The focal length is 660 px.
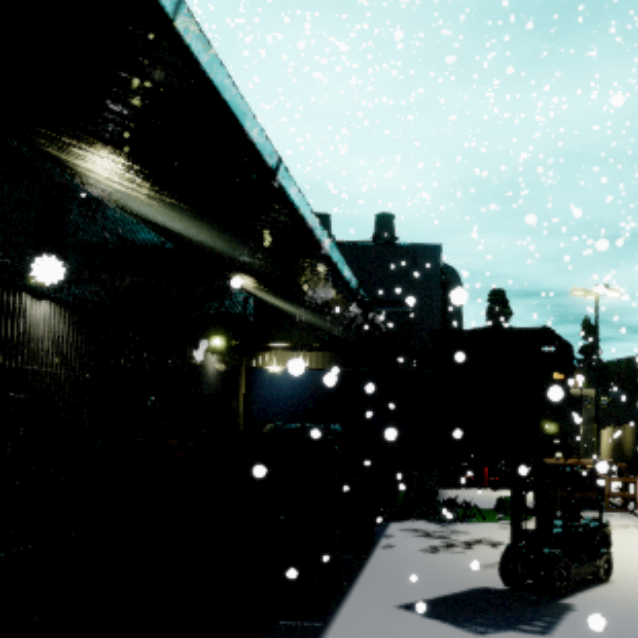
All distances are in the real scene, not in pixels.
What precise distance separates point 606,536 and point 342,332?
12345 mm

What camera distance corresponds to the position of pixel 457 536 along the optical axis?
679 inches

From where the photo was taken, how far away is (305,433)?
13.3 m

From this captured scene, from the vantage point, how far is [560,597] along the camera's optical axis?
417 inches

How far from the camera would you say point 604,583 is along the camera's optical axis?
461 inches

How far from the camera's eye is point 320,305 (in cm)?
1706

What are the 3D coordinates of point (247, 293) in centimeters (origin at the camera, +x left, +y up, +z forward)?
(240, 85, 2475)

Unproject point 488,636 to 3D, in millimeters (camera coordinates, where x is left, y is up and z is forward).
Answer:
(-2406, -4509, 8750)

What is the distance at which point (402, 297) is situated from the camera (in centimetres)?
2584

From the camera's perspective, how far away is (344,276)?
11146 millimetres

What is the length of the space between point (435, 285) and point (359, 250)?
11.1 feet

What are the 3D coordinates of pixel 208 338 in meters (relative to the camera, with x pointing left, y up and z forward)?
(3.45, -0.72, 22.51)

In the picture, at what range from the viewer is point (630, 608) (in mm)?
9994

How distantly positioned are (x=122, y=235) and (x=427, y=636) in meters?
12.0

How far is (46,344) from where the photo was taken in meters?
13.9
